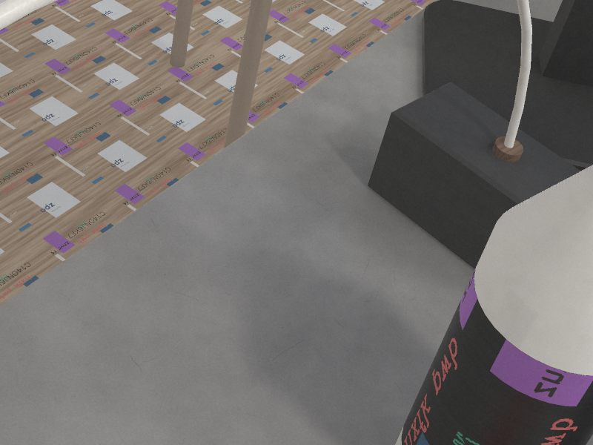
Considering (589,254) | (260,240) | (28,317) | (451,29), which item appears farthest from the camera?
(451,29)

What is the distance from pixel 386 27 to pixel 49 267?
0.97 meters

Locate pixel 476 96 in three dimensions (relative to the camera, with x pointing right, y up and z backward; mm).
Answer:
(118, 82, -660)

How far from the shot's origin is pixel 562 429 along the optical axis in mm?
374

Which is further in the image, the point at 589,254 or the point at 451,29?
the point at 451,29

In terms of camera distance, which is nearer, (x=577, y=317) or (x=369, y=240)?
(x=577, y=317)

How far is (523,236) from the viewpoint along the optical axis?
0.35 meters

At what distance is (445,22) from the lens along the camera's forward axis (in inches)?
28.37

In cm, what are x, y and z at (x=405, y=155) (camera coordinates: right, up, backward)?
(6.0, 3.7, -55.4)

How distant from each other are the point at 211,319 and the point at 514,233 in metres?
0.19

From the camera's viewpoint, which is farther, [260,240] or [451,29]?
[451,29]

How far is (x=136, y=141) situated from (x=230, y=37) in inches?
15.06

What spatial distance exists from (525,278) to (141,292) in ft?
0.71

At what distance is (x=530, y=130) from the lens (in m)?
0.64

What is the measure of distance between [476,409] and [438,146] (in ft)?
0.62

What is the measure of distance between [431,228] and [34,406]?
23.9 cm

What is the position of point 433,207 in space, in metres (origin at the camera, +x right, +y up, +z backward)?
(0.075, 0.008, -0.555)

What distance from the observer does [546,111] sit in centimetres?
66.3

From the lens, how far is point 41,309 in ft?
1.56

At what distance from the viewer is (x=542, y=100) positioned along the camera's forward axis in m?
0.67

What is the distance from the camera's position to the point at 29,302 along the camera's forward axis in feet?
1.57

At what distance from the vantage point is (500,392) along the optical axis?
14.54 inches

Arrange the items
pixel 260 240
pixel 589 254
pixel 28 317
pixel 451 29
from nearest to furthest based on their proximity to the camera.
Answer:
pixel 589 254, pixel 28 317, pixel 260 240, pixel 451 29
